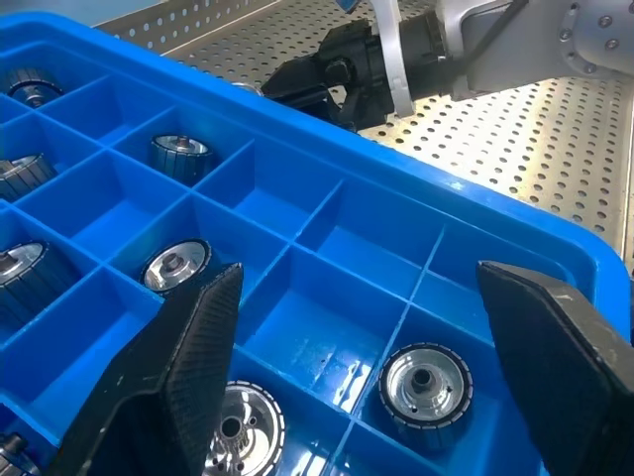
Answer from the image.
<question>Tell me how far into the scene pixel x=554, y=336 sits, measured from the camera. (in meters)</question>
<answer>0.070 meters</answer>
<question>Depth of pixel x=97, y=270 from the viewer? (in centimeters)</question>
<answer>15.2 centimeters</answer>
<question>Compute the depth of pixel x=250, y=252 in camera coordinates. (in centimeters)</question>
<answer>18.9 centimeters</answer>
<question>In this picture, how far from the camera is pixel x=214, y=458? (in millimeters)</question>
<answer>126 millimeters</answer>
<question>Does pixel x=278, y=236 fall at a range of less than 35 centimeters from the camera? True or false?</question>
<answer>true</answer>
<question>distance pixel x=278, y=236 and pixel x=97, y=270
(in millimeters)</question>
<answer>74 millimeters</answer>
